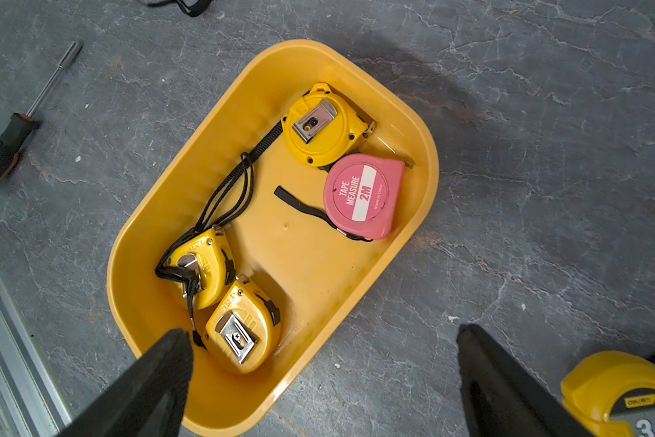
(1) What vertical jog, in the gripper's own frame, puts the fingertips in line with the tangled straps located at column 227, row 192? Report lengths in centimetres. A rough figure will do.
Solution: down: 6
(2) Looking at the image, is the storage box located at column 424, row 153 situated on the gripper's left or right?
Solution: right
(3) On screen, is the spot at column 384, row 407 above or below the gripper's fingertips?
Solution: below
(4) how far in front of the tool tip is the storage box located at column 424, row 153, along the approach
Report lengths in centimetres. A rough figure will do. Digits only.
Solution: 12
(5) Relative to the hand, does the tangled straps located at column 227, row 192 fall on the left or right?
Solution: left
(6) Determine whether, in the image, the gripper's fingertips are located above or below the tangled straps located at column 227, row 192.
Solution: below
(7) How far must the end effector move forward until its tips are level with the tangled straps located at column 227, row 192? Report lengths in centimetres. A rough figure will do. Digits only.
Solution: 19
